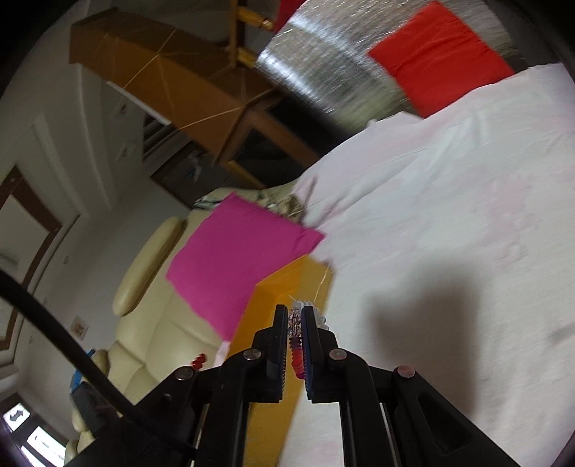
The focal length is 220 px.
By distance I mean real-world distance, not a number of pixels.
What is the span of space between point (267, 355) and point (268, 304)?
44.4cm

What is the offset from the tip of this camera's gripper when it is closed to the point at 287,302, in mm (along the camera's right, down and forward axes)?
(-10, 68, 337)

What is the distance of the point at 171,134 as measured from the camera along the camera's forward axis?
362.9 cm

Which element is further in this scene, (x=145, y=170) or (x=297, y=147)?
(x=145, y=170)

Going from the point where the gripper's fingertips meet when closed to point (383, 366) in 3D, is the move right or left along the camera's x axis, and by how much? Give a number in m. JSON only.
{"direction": "right", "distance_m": 0.097}

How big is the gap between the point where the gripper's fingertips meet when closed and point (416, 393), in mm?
87

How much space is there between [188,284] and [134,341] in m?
0.419

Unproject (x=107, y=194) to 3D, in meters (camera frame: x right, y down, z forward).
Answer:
(-3.192, -1.028, 2.754)

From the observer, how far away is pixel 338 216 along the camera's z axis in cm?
55.2

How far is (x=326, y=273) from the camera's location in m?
0.379

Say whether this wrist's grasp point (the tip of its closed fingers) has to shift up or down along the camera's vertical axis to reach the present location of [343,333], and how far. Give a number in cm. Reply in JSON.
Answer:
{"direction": "down", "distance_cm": 7.2}

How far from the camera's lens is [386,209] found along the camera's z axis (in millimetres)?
379

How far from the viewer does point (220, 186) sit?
13.806 feet

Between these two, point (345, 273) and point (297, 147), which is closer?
point (345, 273)

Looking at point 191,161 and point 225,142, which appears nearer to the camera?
point 225,142

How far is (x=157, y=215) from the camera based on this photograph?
3.787 m

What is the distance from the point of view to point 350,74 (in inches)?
25.49

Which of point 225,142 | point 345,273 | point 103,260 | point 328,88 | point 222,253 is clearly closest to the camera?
point 345,273

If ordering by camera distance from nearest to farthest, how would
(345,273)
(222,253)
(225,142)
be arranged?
(345,273) → (222,253) → (225,142)

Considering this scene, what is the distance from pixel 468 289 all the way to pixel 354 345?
152 mm

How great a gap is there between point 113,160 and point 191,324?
3396mm

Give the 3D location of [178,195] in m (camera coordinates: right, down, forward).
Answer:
(-2.369, -1.217, 4.070)

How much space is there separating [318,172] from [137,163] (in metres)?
4.109

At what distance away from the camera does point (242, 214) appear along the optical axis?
0.632 meters

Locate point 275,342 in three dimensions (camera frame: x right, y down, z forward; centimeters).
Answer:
(-0.7, 3.5, 8.4)

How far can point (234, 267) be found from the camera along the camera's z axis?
0.557 metres

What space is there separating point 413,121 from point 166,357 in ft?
3.268
